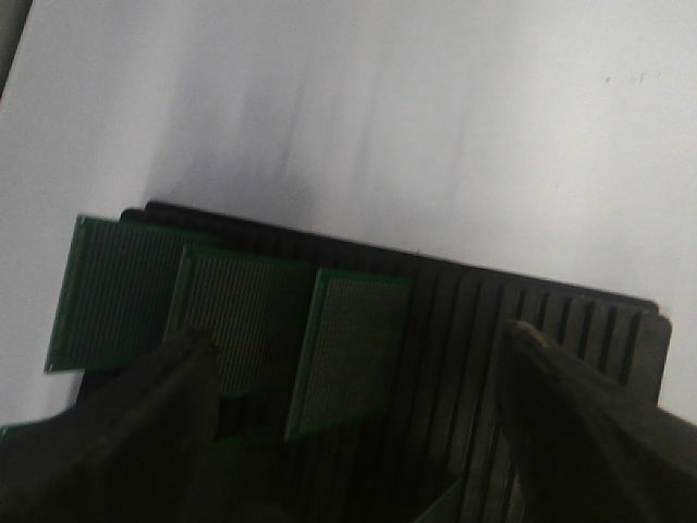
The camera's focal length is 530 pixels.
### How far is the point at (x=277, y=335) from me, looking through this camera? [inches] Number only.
9.3

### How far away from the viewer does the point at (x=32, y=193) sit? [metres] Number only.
0.317

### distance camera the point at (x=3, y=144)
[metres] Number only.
0.325

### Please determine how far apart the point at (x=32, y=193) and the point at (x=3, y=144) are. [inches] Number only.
1.5

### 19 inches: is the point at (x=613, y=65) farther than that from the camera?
no

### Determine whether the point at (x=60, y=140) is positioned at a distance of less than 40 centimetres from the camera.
yes

